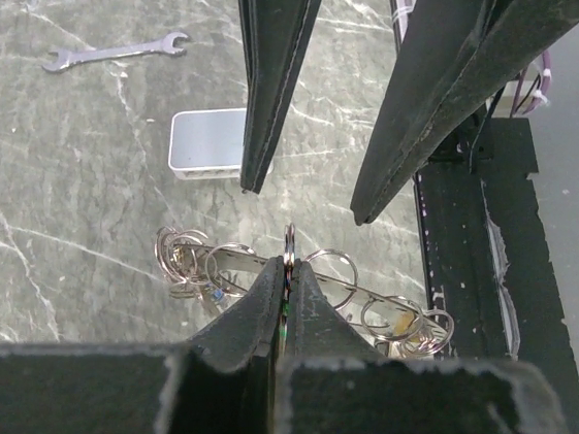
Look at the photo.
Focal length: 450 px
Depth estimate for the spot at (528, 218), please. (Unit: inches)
It's about 16.6in away.

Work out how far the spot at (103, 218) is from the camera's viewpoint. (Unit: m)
0.459m.

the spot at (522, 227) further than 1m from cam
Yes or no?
No.

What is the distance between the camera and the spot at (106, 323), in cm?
I'd say 42.0cm.

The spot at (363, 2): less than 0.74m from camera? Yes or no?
Yes.

